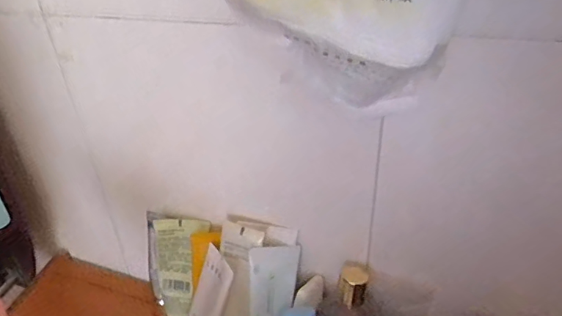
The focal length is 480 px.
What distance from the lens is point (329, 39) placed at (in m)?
0.26

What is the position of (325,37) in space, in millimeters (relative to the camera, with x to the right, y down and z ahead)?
(23, -63, 255)

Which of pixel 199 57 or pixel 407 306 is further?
pixel 407 306

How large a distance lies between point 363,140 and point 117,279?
400 mm

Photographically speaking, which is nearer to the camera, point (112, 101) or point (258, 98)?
point (258, 98)

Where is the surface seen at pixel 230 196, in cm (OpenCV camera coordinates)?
(-5.2, 3.9, 48.1)

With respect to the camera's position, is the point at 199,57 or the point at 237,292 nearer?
the point at 199,57

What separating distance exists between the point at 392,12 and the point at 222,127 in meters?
0.23

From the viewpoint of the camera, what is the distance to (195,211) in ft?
1.67

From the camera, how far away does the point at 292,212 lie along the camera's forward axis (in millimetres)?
465

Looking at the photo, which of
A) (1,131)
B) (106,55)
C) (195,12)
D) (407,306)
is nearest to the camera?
(195,12)

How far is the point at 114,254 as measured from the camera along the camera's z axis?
1.978ft

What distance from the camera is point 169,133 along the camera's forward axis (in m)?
0.46

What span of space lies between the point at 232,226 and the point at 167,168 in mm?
90

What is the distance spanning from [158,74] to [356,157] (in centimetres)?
18.8

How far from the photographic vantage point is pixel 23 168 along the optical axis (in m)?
0.56

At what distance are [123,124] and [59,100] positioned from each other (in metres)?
0.07

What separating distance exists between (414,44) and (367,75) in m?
0.03

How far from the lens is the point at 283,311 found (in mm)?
466

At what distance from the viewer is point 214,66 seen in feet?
1.30

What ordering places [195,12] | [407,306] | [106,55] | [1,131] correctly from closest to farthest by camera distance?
[195,12] → [106,55] → [407,306] → [1,131]

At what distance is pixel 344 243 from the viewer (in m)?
0.47

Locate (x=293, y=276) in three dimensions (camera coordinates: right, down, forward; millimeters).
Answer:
(12, 118, 483)
